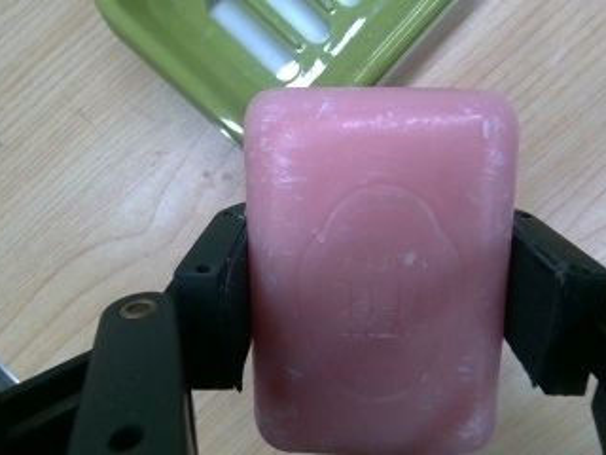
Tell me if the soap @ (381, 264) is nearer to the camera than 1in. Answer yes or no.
no
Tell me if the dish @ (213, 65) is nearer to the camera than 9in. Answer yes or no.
yes
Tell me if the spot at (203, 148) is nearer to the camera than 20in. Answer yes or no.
yes
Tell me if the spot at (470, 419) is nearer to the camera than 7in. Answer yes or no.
yes
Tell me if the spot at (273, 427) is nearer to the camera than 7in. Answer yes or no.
yes
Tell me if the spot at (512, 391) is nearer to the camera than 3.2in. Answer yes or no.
no
